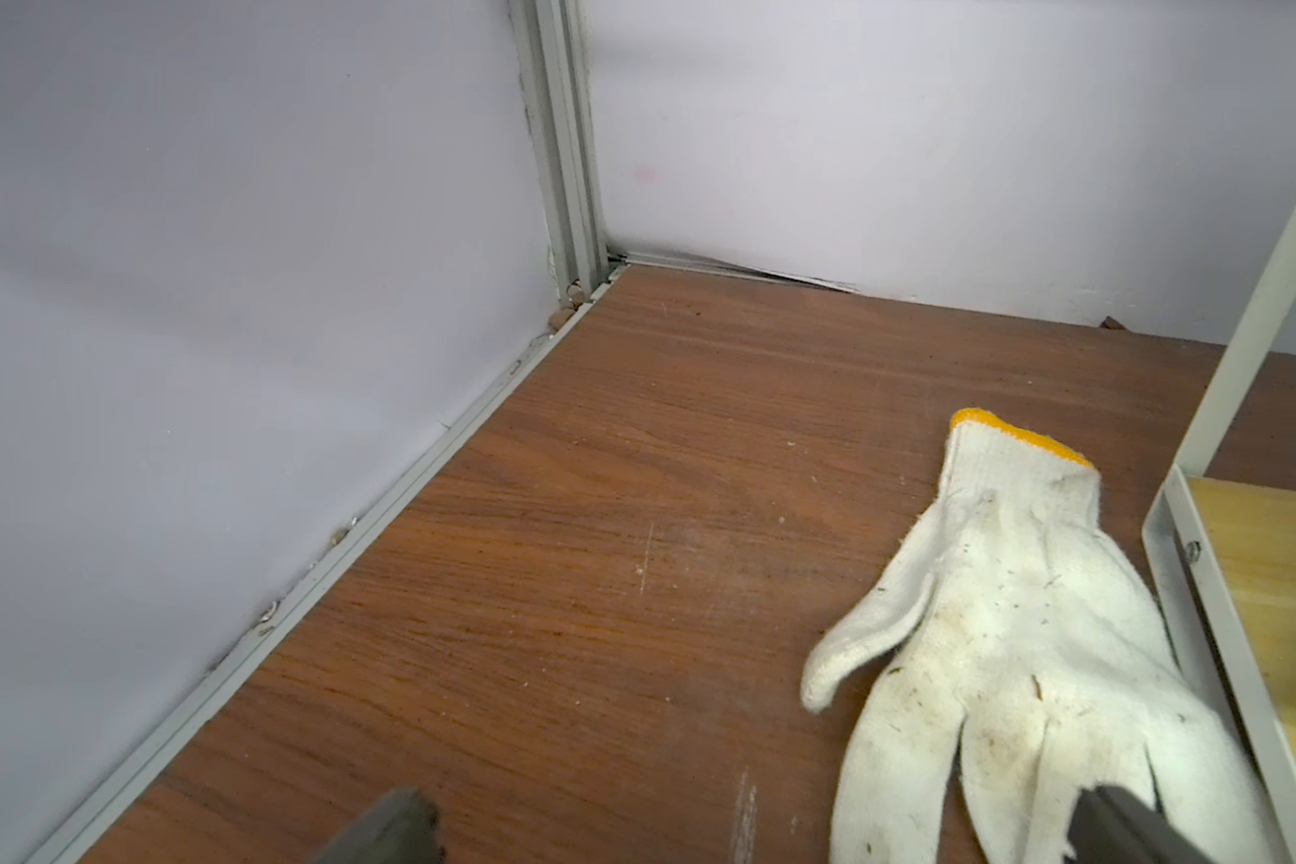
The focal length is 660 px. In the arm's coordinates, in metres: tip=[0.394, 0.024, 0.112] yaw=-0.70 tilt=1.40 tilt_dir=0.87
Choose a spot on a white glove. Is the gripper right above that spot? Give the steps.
White glove: at (1010, 660)
Spot straight below the gripper: below the image
Offset right in the image ~ 0.085 m
Offset up in the image ~ 0.085 m
Image right, in the arm's axes = (cos(yaw), sin(yaw)) = (cos(-0.70), sin(-0.70)) = (0.765, -0.644)
Image up, in the arm's axes = (-sin(yaw), cos(yaw)) = (0.644, 0.765)
Move = offset right * image right + offset up * image up = 0.085 * (0.765, -0.644) + 0.085 * (0.644, 0.765) = (0.120, 0.010) m
Target = tip + move = (0.394, 0.024) + (0.120, 0.010) = (0.514, 0.034) m
Length of the move = sqrt(0.120**2 + 0.010**2) = 0.120 m
Lined up (within 0.02 m)? 0.120 >= 0.02, so no
